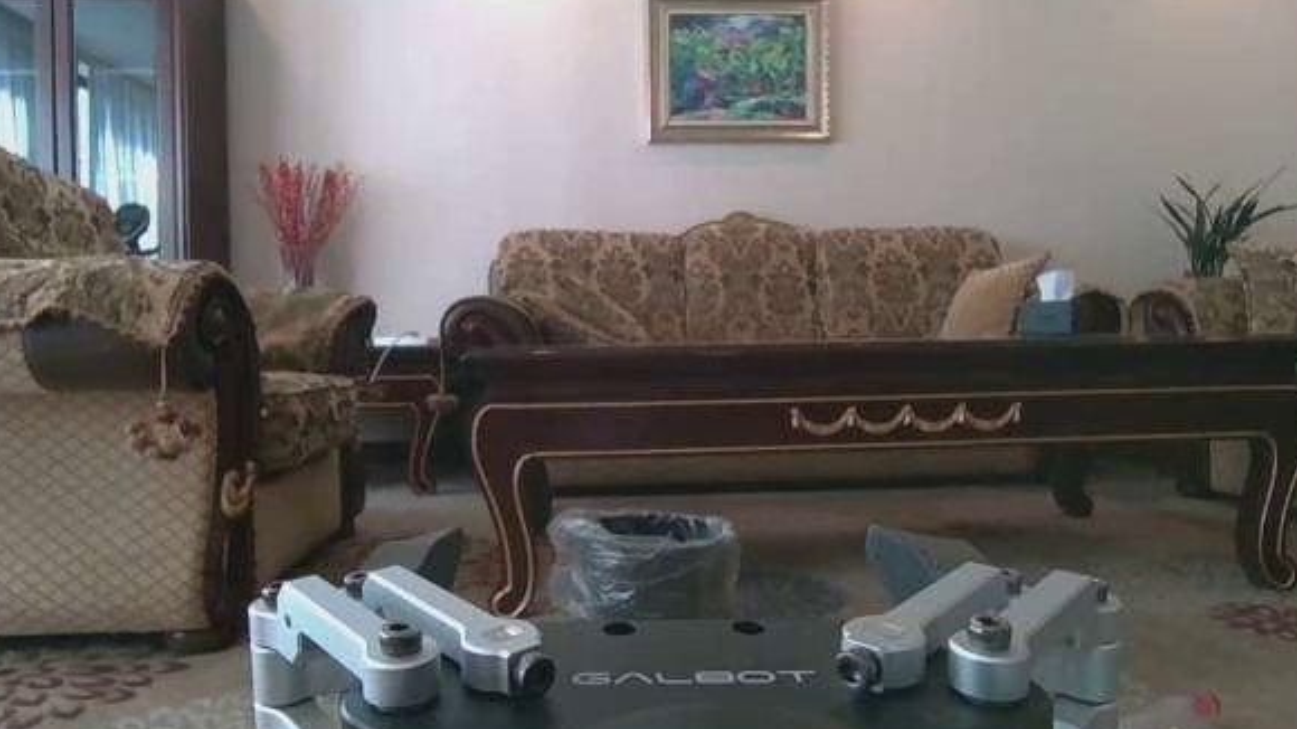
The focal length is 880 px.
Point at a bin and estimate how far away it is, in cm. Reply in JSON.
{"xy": [642, 562], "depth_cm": 110.3}
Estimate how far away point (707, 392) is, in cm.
165.8
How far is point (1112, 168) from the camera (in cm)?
383.6
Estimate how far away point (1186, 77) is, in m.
3.854
